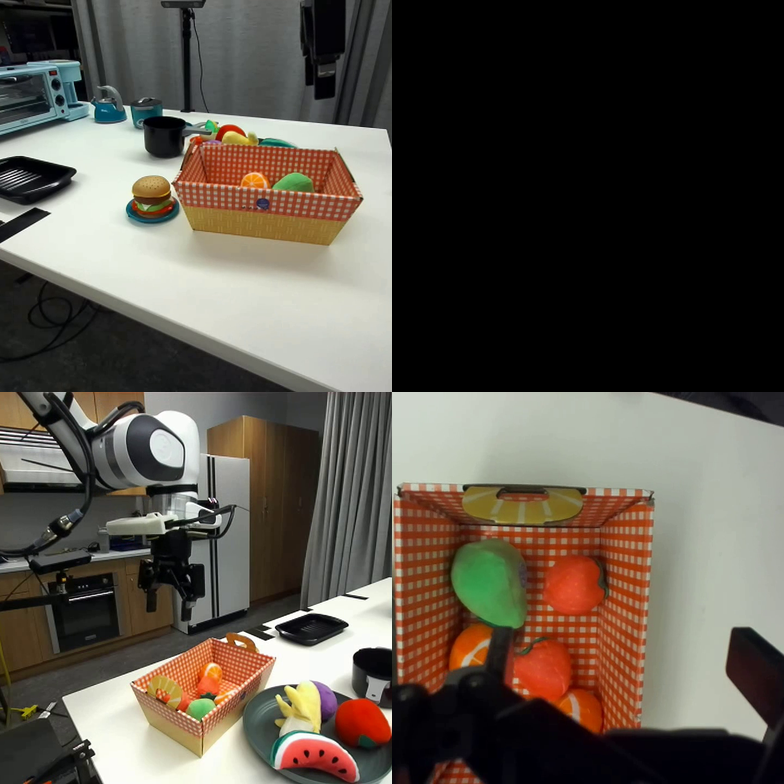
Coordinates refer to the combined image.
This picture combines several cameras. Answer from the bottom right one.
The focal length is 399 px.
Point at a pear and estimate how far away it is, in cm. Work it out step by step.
Position in the image: (489, 580)
Edge pixels: (487, 540), (490, 625)
Size in pixels = sqrt((490 - 487)^2 + (625 - 540)^2) = 85 px
True size ≈ 7.4 cm
Depth = focal length * true size / size in pixels = 399 * 7.4 / 85 = 34.7 cm
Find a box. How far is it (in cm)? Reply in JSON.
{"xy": [627, 609], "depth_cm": 30.8}
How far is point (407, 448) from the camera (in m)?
0.367
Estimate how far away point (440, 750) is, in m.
0.114
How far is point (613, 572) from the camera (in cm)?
33.7
